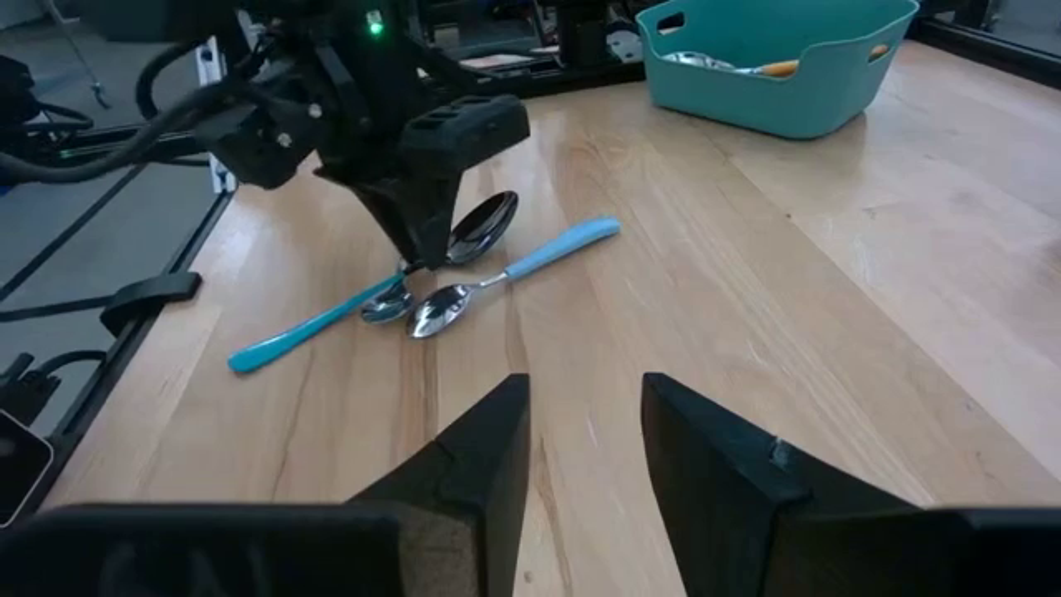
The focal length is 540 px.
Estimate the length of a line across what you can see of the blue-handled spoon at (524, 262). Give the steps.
Physical size: about 14.6 cm
Endpoints: (408, 327), (605, 217)
Size in pixels = sqrt((605 - 408)^2 + (327 - 217)^2) = 226 px
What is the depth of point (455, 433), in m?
0.077
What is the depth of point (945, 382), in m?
0.238
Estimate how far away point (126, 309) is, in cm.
34.7
